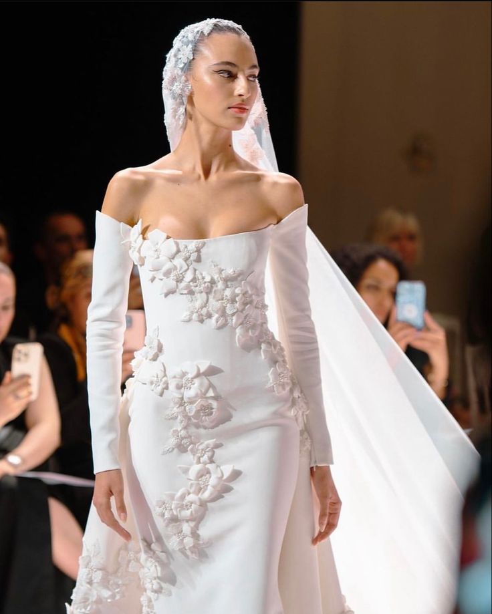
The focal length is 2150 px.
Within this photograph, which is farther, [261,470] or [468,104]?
[468,104]

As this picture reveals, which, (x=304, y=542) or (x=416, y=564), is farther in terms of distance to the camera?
(x=416, y=564)

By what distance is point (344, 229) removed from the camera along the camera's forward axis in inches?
489

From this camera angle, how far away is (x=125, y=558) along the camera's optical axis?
462 centimetres

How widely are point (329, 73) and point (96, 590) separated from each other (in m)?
7.93

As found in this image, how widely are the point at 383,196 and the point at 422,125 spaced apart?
0.49m

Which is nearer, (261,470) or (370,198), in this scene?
(261,470)

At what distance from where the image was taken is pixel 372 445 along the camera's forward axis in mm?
5461

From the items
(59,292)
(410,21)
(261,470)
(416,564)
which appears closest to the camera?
(261,470)

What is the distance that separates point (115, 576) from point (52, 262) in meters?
4.72

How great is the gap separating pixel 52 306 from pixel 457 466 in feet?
10.4

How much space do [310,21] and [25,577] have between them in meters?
6.00

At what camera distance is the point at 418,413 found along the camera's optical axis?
5.63m

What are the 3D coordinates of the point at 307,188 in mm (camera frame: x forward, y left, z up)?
(12180, -350, 674)

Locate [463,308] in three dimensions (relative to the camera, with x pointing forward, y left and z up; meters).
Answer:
(4.40, -0.44, 0.00)

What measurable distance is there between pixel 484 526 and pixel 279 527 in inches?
77.5

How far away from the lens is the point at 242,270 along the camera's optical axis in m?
4.56

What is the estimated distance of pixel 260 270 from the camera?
4.64 meters

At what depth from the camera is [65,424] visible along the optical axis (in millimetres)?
7641

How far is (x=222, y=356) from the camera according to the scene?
4516 mm

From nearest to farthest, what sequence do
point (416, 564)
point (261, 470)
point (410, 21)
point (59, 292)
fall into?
1. point (261, 470)
2. point (416, 564)
3. point (59, 292)
4. point (410, 21)

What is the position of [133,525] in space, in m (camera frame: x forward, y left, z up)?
(4.65, 0.24, -0.47)

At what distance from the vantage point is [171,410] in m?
4.51
